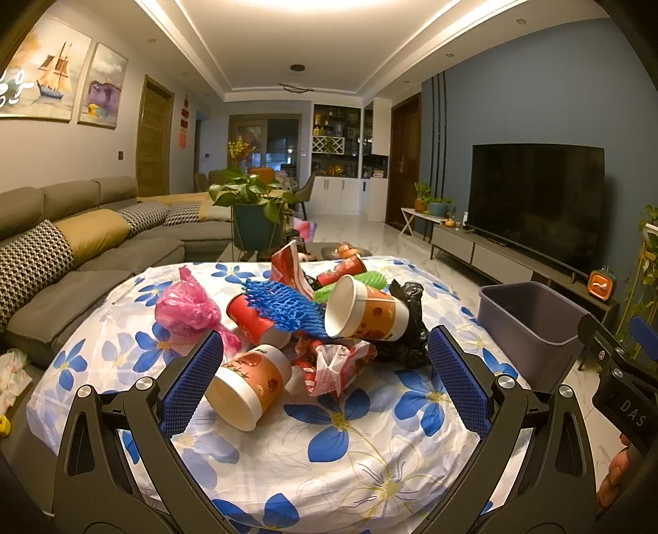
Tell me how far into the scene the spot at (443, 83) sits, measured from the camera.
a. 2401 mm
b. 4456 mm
a
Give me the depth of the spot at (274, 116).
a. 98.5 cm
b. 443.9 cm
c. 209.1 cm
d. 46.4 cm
b
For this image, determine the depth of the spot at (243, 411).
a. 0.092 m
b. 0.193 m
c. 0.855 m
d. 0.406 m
b
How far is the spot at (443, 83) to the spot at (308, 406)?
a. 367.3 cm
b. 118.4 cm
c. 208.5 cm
a
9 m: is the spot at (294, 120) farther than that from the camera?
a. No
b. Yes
a
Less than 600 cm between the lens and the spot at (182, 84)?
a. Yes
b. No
a
